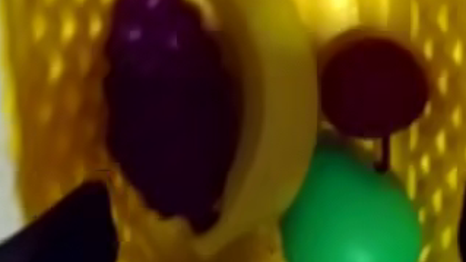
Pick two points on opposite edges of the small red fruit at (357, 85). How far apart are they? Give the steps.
True size ≈ 4.6 cm
Edges: (323, 63), (412, 121)
Size in the image = sqrt((412 - 323)^2 + (121 - 63)^2) = 106 px
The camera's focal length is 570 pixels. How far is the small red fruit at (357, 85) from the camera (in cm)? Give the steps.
Distance from the camera = focal length * true size / size in the image = 570 * 4.6 / 106 = 24.7 cm
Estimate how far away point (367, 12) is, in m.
0.27
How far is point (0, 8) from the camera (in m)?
0.15
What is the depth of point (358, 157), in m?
0.26
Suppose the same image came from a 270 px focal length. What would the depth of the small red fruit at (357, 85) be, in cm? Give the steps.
Distance from the camera = focal length * true size / size in the image = 270 * 4.6 / 106 = 11.7 cm
